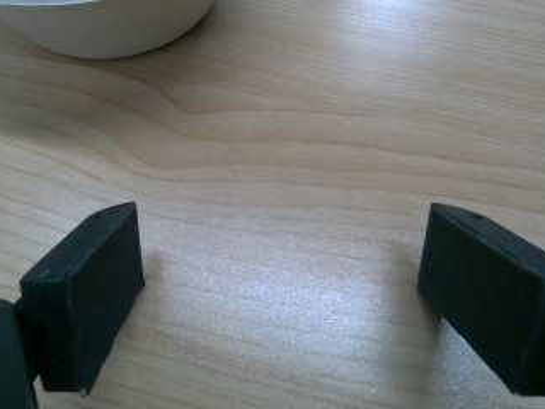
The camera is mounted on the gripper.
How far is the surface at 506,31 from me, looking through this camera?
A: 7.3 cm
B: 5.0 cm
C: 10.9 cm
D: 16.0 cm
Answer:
D
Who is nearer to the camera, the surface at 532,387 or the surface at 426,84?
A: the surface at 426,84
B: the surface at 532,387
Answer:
B
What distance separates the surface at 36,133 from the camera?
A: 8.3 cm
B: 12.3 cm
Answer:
B
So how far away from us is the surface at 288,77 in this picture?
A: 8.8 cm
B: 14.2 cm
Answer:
B
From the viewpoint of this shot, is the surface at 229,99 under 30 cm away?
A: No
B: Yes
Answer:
B
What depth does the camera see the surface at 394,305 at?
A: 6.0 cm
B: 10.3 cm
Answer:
B
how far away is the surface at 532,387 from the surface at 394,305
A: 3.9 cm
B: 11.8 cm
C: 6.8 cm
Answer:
A
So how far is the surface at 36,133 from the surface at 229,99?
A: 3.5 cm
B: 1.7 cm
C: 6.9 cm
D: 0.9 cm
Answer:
C
